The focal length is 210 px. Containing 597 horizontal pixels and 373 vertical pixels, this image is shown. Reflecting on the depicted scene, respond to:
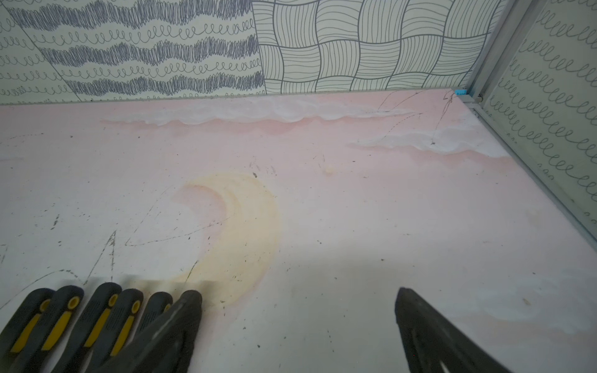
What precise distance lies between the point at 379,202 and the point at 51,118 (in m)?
0.58

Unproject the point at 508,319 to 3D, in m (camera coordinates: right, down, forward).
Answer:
(0.155, 0.093, 0.151)

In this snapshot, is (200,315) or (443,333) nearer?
(443,333)

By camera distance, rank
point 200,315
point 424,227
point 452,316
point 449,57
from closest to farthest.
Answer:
point 200,315, point 452,316, point 424,227, point 449,57

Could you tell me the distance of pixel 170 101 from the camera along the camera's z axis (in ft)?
1.30

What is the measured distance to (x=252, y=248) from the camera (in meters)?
0.20

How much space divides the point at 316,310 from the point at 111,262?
0.20 m

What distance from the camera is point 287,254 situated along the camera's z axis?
0.632 feet

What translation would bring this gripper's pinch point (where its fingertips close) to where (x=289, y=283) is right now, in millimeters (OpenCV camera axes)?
(-5, 28, 81)

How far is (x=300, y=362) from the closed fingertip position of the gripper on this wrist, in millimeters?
80

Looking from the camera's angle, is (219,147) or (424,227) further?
(219,147)

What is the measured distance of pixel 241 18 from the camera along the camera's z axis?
1.120 feet

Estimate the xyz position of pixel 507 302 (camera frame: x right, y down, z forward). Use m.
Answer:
(0.161, 0.085, 0.158)

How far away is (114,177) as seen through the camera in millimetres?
274

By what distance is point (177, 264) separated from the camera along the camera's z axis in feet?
0.63

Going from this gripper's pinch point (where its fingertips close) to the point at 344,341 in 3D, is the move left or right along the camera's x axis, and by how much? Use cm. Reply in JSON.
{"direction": "right", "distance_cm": 3.5}

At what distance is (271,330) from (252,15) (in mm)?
404

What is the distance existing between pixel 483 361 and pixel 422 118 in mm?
318

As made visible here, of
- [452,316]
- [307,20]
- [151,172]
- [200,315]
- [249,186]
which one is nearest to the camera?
[200,315]

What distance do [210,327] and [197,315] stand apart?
8.4 centimetres

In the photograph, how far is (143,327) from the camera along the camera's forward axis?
14.6cm

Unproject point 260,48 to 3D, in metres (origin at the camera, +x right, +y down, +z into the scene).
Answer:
(-0.062, -0.222, 0.371)

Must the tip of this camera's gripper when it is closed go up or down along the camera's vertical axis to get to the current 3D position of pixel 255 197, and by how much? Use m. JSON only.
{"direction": "up", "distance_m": 0.035}

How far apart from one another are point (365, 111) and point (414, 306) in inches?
11.92

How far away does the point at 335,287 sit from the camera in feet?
0.57

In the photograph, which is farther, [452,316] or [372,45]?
[372,45]

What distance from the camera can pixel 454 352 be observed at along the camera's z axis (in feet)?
0.21
